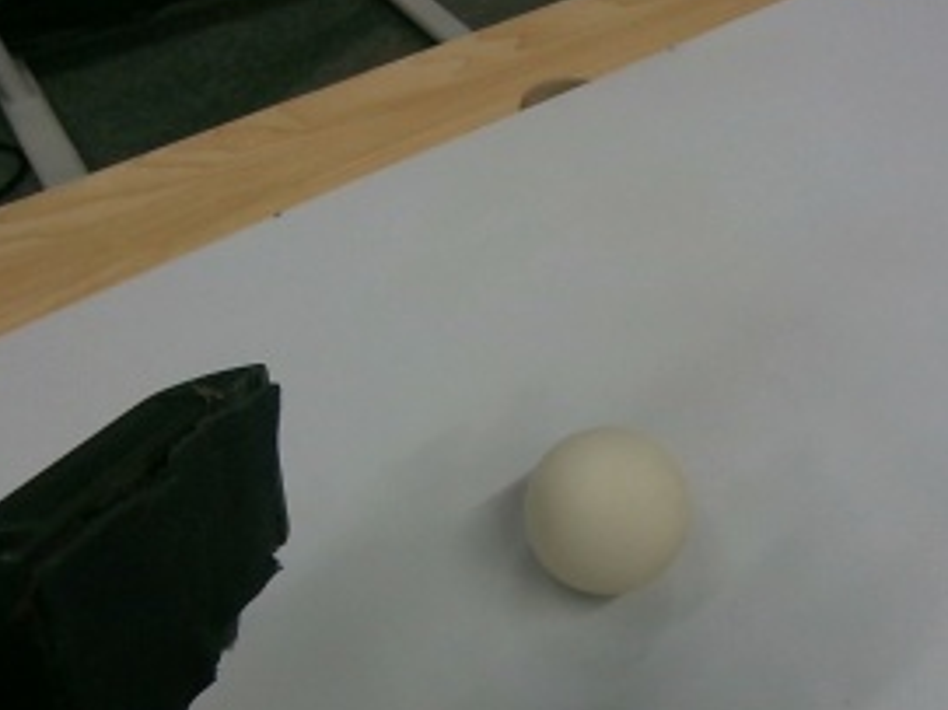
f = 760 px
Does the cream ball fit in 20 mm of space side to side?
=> No.
